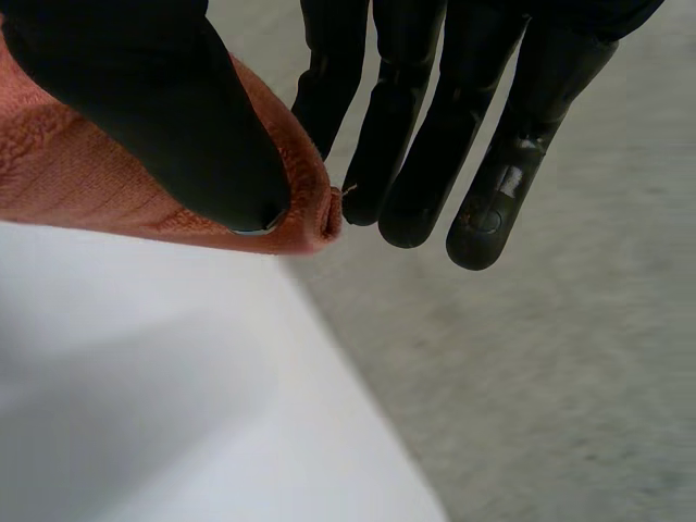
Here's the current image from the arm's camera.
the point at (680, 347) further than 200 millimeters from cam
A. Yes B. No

A.

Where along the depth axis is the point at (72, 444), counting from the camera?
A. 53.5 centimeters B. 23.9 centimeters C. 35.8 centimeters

B.

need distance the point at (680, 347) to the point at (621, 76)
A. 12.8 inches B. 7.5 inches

A.

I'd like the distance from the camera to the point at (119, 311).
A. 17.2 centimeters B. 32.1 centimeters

B.

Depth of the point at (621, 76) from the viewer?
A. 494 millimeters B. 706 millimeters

A.

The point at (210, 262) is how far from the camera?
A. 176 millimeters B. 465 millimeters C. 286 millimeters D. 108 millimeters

B.

